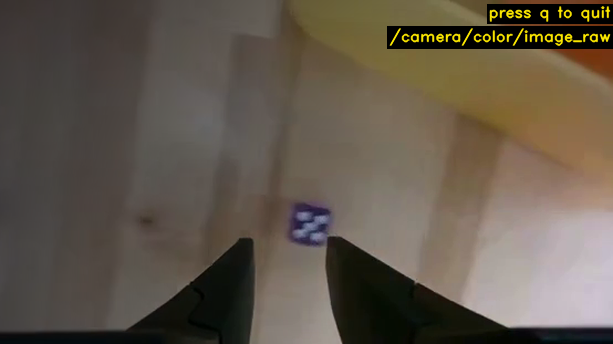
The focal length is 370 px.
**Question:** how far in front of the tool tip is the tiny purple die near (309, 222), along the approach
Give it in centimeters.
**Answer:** ~2.4 cm

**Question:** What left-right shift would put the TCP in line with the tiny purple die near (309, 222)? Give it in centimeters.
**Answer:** 0.6 cm right

